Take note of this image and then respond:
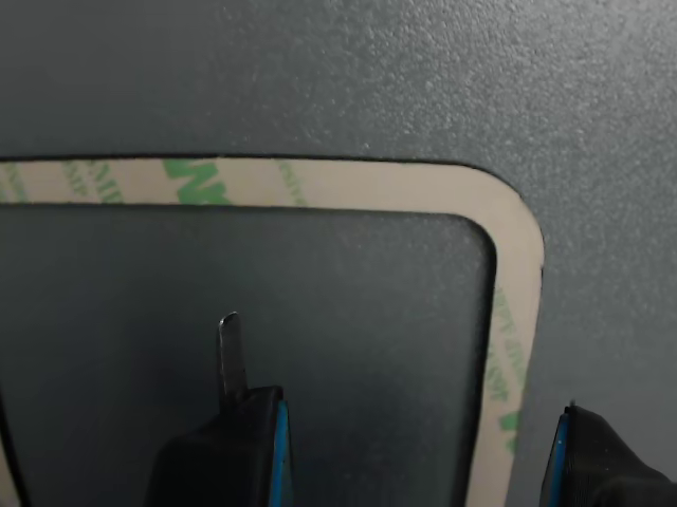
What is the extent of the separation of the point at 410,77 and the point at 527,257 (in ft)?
0.159

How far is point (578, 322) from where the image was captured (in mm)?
173

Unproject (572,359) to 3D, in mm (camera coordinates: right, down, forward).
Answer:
(56, 23, 176)

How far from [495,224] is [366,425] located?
62 mm

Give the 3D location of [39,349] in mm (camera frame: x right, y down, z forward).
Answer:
(-86, 22, 183)

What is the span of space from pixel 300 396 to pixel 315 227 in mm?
45

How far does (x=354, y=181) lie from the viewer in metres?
0.159

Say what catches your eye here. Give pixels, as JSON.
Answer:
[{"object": "thin metal blade", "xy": [231, 354]}]

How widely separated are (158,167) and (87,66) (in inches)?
1.23

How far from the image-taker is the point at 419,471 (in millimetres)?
190

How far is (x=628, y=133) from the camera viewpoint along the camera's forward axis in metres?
0.156

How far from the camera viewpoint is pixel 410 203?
160mm

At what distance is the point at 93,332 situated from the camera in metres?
0.180

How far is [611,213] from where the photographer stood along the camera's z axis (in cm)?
16.3

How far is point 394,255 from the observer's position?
169mm
